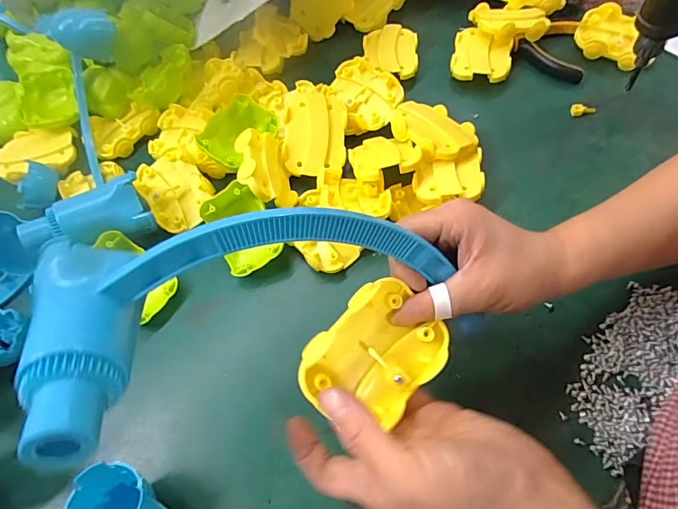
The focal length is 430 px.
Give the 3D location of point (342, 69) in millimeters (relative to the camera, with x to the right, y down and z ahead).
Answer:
(4, -201, 467)

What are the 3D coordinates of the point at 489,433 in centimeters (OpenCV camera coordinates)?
(7.6, 9.0, 21.6)

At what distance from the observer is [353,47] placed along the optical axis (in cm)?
54.2

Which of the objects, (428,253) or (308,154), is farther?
(308,154)

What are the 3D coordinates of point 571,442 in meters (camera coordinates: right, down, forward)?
(0.165, 0.133, 0.304)

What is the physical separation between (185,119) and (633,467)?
19.59 inches

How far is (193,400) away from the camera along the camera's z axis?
35.1cm

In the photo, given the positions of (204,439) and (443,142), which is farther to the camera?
(443,142)

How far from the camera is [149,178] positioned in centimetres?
43.5

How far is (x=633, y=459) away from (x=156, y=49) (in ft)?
2.029

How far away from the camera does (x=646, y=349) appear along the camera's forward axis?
323mm

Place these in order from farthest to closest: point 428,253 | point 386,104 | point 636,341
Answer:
point 386,104 > point 636,341 > point 428,253

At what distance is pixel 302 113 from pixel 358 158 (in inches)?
2.95

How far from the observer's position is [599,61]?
47.1 cm

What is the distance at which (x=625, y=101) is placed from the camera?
462 mm

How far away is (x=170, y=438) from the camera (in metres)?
0.339

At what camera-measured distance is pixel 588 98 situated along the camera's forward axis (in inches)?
18.34

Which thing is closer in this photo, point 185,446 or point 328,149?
point 185,446

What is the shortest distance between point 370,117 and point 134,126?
0.265 metres

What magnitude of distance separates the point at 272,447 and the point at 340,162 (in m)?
0.265

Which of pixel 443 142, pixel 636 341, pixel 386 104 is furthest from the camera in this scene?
pixel 386 104

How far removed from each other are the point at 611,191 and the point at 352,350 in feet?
1.018

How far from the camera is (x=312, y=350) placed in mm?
240
